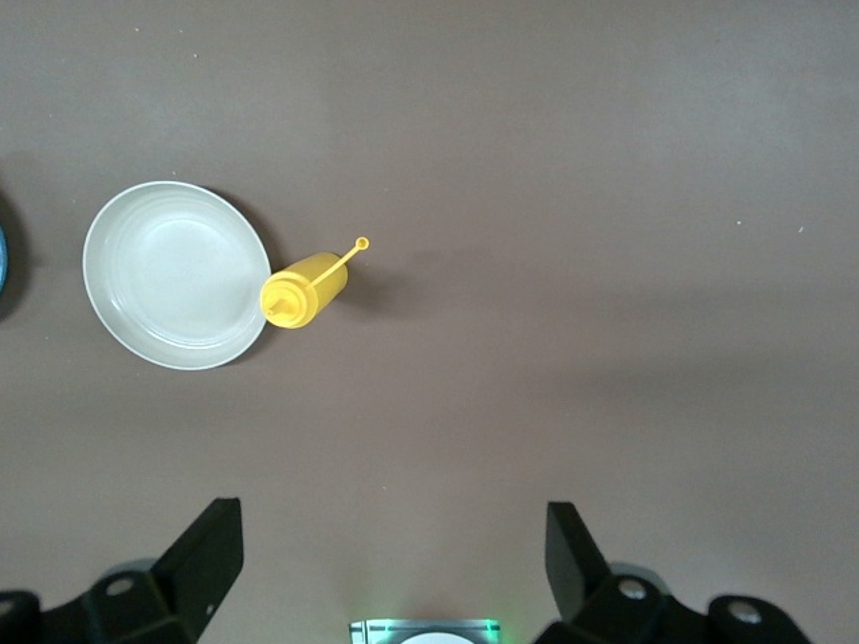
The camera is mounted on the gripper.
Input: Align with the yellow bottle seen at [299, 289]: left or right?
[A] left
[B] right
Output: [A] left
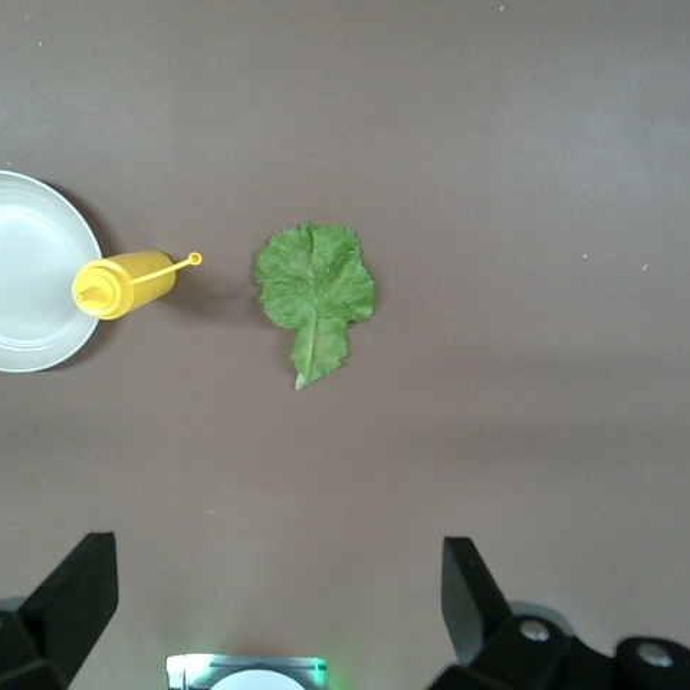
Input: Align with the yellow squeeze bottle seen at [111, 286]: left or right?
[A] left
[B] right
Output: [A] left
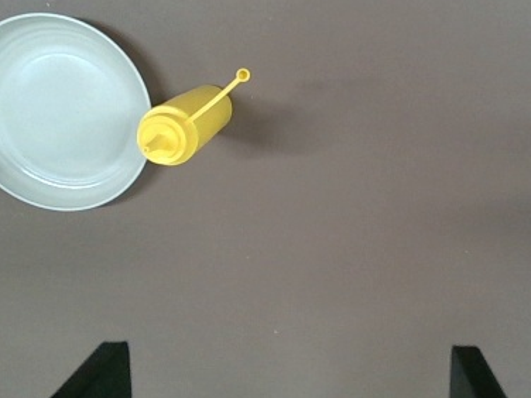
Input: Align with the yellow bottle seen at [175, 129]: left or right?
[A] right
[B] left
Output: [B] left
